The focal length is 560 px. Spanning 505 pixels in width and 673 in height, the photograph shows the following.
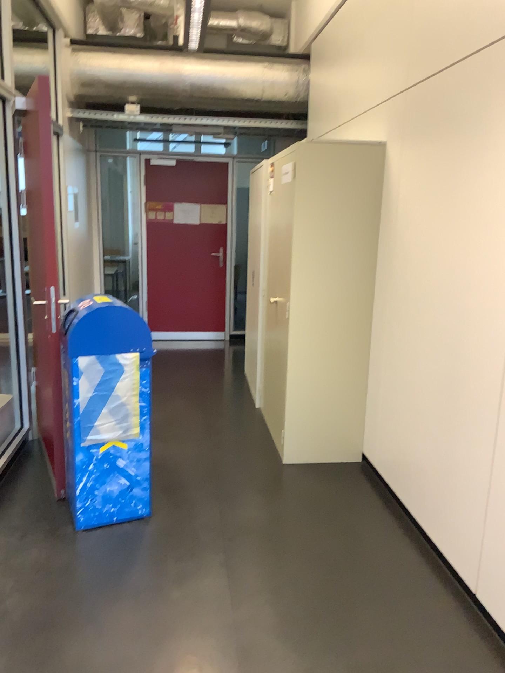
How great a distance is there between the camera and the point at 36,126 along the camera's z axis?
2.63 meters

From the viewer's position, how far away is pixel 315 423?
11.2 ft

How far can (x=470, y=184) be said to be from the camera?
2189 mm

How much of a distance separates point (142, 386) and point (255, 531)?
0.88 metres

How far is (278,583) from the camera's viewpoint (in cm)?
229

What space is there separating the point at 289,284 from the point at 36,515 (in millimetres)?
1789

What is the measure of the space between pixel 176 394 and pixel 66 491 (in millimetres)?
1798

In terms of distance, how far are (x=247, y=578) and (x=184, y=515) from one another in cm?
58

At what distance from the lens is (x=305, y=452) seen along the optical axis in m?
3.44

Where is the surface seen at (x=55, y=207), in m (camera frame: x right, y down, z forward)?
(-0.94, -0.58, 2.68)

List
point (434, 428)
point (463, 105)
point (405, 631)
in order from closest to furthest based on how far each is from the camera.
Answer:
point (405, 631) → point (463, 105) → point (434, 428)

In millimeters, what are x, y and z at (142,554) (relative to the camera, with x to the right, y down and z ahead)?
(-479, 989, 2453)

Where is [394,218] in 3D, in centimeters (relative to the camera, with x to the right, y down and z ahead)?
(77, -60, 302)

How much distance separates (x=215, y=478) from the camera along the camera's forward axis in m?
3.20

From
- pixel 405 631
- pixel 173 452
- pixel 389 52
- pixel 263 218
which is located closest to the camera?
pixel 405 631

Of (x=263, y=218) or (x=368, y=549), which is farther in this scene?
(x=263, y=218)

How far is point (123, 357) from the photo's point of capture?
8.46 feet

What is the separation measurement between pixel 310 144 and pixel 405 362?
1321mm

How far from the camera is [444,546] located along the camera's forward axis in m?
2.43

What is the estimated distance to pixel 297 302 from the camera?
324 centimetres

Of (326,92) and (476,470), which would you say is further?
(326,92)

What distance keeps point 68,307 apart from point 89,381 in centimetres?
45
